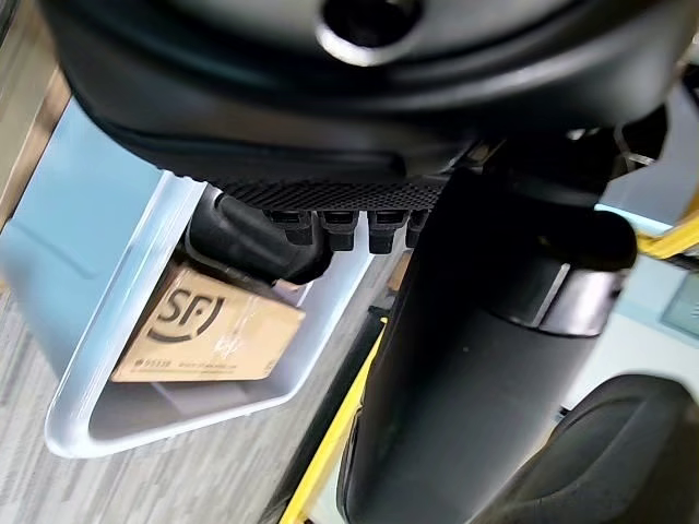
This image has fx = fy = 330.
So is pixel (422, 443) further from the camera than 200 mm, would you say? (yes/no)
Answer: no
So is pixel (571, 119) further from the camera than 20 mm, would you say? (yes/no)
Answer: yes
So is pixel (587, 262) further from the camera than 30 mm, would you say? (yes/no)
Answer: yes
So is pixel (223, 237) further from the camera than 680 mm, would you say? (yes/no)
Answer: no
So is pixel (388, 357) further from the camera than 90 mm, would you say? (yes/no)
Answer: no
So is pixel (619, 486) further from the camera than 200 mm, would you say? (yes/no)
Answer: no
